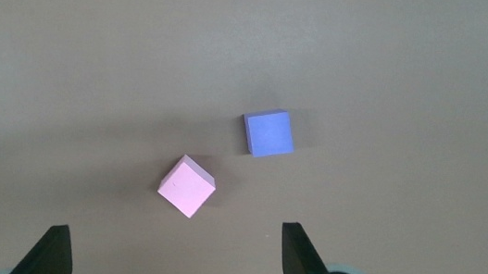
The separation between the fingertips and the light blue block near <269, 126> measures 37.0 centimeters.
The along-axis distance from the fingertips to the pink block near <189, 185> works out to 35.2 centimeters.
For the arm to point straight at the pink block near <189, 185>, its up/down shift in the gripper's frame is 10.8 centimeters down.
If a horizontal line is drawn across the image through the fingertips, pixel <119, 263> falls below it.
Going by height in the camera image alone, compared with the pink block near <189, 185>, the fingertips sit lower.
